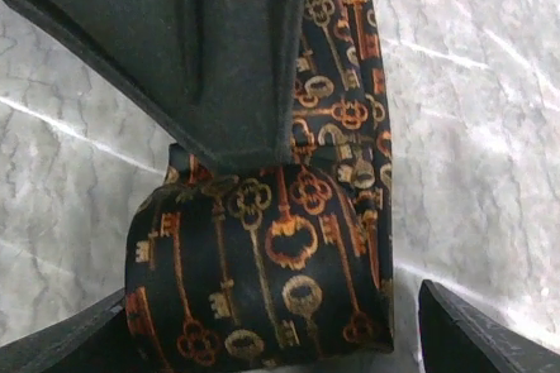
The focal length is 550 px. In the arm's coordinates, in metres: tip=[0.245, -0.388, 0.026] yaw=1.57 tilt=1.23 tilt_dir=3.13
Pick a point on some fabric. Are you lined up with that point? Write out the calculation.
Fabric: at (261, 269)
Spot straight below the gripper: (291, 292)
Gap right in the image ≈ -0.006 m
Gap up in the image ≈ -0.003 m
Image right, in the arm's axes = (cos(yaw), sin(yaw)) = (cos(1.57), sin(1.57)) = (0.001, 1.000)
Image up, in the arm's axes = (-sin(yaw), cos(yaw)) = (-1.000, 0.001)
Move = gap right × image right + gap up × image up = -0.006 × (0.001, 1.000) + (-0.003) × (-1.000, 0.001) = (0.003, -0.006) m
New position = tip + move = (0.245, -0.388) + (0.003, -0.006) = (0.248, -0.394) m
Length of the move = √(0.003² + (-0.006)²) = 0.007 m
Lined up (within 0.02 m)? 0.007 < 0.02, so yes
